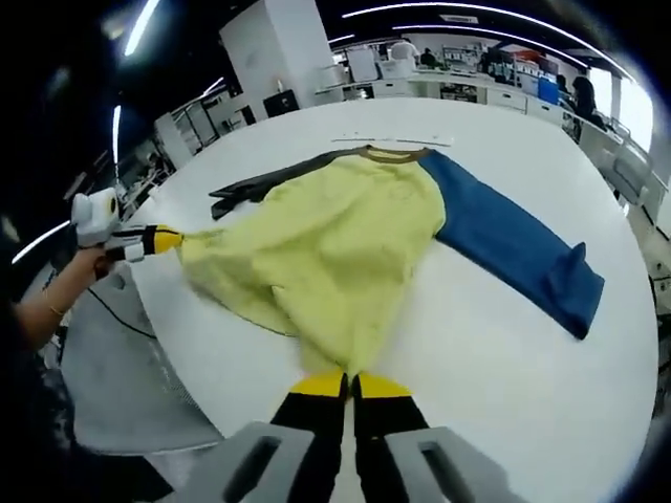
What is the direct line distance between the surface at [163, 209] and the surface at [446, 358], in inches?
approx 39.5 inches

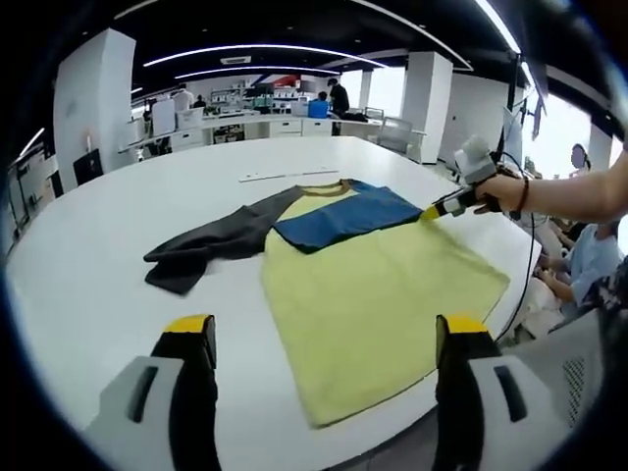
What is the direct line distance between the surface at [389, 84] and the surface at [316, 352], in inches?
approx 255.8 inches

